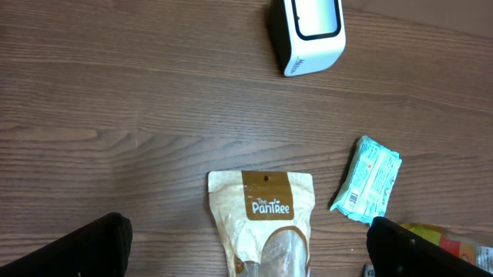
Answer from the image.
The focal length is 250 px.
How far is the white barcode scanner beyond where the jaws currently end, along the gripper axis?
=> About 0.296 meters.
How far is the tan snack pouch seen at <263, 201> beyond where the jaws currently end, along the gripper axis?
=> About 0.178 meters.
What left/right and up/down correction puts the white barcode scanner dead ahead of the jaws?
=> Right 0.077 meters, up 0.067 meters.
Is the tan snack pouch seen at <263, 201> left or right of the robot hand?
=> Right.
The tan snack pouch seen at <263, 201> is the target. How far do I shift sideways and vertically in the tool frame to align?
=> Right 0.020 meters, down 0.137 meters.
